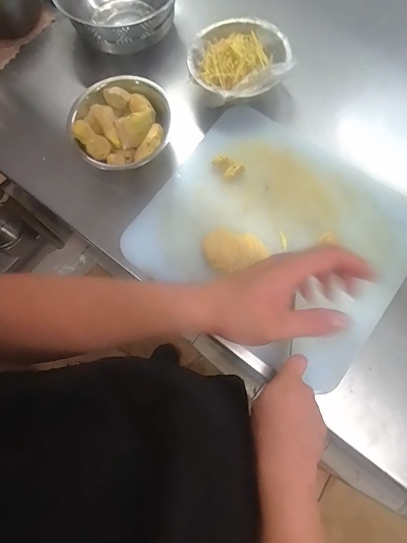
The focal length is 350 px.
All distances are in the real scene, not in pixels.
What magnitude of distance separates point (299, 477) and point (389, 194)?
419mm

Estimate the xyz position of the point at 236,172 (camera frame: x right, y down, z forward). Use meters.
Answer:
(0.054, -0.161, 0.579)

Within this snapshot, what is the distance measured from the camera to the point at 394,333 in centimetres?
55.9

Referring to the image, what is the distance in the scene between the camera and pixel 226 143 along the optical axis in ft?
1.893

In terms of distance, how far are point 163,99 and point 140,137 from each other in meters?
0.077

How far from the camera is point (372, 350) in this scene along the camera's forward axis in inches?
20.87

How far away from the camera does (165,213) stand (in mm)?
580

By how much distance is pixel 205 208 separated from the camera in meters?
0.586

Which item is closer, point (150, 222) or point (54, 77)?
point (150, 222)

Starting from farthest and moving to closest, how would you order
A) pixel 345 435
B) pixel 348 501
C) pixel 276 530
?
pixel 348 501 > pixel 345 435 > pixel 276 530

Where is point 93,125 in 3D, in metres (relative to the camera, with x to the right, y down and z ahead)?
(-0.181, -0.241, 0.583)

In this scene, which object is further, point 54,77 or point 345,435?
point 54,77

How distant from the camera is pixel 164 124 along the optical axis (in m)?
0.600

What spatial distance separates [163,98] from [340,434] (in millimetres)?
579

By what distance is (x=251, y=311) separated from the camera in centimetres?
30.2

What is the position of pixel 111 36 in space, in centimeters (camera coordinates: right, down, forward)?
(-16.1, -41.0, 61.8)

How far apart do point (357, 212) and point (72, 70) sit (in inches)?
23.39

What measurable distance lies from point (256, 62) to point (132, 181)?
29.9cm

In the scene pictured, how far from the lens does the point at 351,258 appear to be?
29.2 centimetres

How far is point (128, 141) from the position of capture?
585 mm

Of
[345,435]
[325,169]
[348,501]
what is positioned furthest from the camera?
[348,501]

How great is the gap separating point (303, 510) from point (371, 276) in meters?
0.225

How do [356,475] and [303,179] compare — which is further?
[356,475]
